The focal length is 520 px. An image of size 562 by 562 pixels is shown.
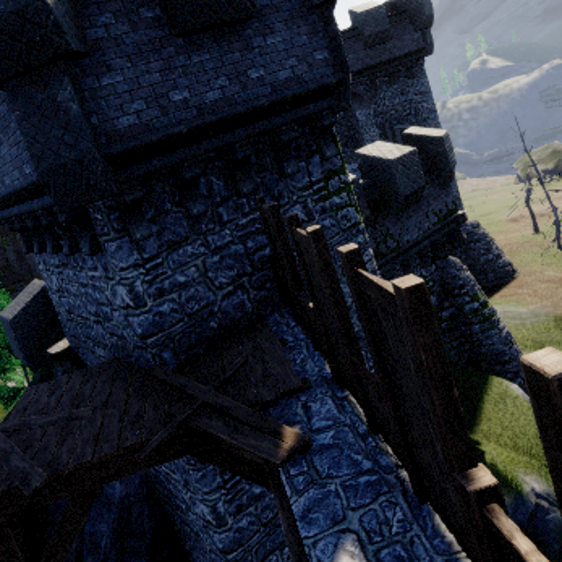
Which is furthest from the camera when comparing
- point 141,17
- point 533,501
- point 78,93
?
point 533,501

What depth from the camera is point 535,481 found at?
16297 mm

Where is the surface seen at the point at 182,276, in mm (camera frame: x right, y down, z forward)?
(-1516, -96, 7726)

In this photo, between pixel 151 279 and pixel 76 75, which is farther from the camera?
pixel 151 279

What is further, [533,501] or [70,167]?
[533,501]

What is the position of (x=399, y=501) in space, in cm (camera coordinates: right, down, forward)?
(86, 166, 445)

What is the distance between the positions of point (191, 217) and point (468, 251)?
2480 cm

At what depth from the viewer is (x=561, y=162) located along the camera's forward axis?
69.4 m

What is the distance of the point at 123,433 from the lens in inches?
250

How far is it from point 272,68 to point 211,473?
20.9ft

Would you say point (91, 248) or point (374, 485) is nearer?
point (374, 485)

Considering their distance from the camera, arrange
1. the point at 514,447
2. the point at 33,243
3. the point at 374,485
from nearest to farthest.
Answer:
1. the point at 374,485
2. the point at 33,243
3. the point at 514,447

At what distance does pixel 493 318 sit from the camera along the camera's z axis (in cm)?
2088

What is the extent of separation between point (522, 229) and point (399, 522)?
1730 inches

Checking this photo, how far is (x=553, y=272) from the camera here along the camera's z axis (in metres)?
28.7

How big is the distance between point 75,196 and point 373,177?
12793mm

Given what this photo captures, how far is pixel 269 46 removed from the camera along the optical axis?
314 inches

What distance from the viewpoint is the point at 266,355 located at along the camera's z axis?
7.25 metres

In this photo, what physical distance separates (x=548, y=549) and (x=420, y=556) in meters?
13.7

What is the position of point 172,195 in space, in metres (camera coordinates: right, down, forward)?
(-1.65, -1.30, 7.53)

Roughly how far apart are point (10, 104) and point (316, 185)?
5.33m

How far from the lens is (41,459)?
629 cm

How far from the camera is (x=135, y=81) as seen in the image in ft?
21.5
